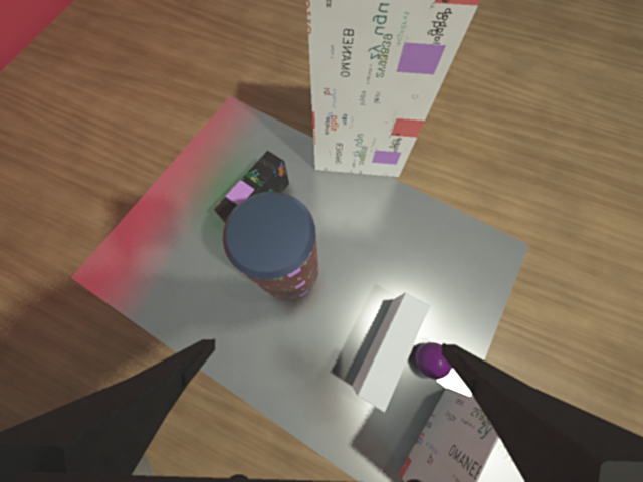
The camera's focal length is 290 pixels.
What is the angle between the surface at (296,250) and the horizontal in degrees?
1

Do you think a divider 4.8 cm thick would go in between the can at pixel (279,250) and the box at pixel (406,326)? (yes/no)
Yes

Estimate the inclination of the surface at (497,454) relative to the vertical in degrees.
89

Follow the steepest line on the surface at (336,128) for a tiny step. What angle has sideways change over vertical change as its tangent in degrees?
0

